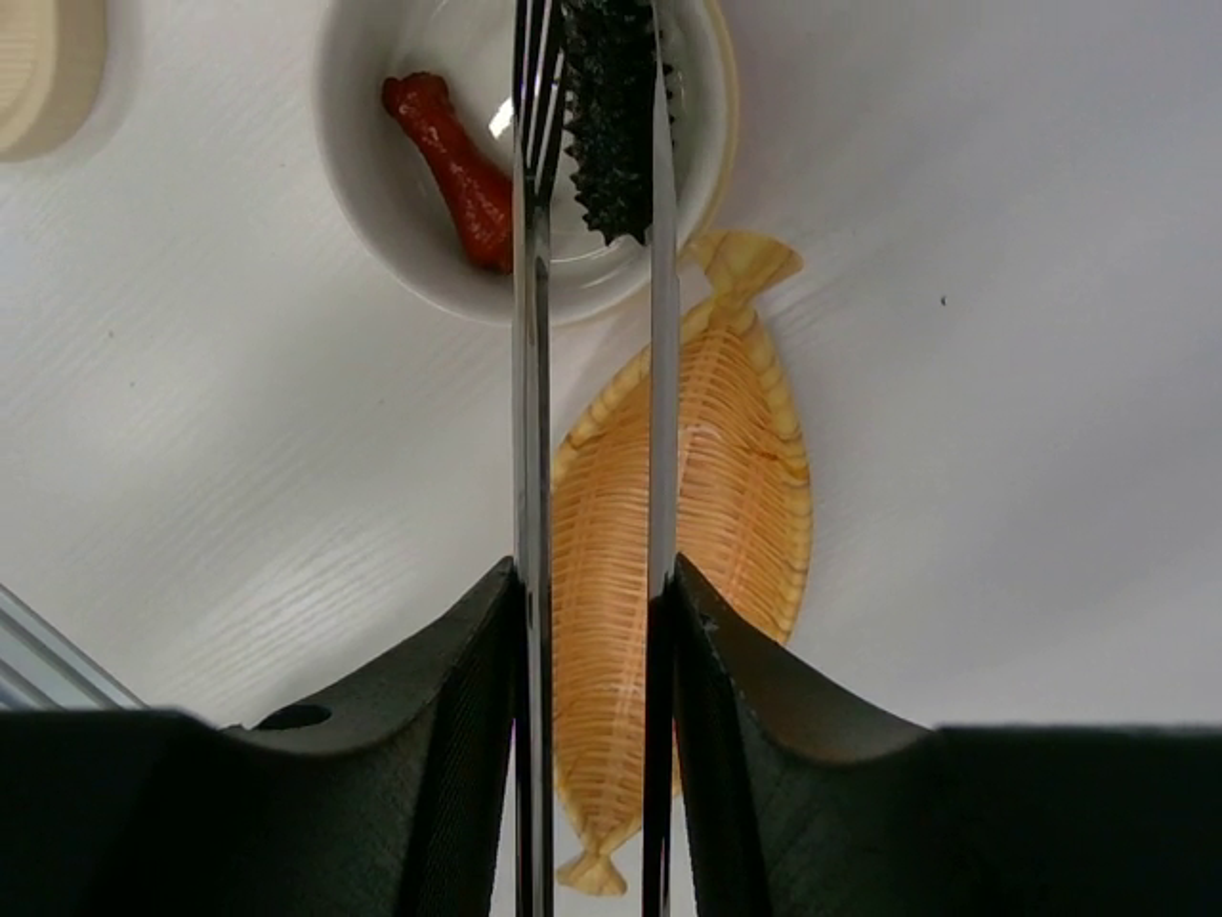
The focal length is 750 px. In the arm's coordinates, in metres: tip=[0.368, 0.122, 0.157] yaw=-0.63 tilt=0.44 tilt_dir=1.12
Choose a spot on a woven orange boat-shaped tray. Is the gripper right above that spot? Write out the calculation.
Woven orange boat-shaped tray: at (745, 472)
Where the gripper would land: (622, 395)
Error right in the image ≈ 0.044 m
Error up in the image ≈ -0.036 m
Image right, in the arm's axes = (cos(yaw), sin(yaw)) = (cos(-0.63), sin(-0.63)) = (0.808, -0.589)
Image up, in the arm's axes = (-sin(yaw), cos(yaw)) = (0.589, 0.808)
Move = error right × image right + error up × image up = 0.044 × (0.808, -0.589) + (-0.036) × (0.589, 0.808) = (0.014, -0.055) m
Goal = tip + move = (0.368, 0.122) + (0.014, -0.055) = (0.382, 0.067) m
Length of the move = √(0.014² + (-0.055)²) = 0.057 m
Lined up (within 0.02 m)? 0.057 ≥ 0.02, so no
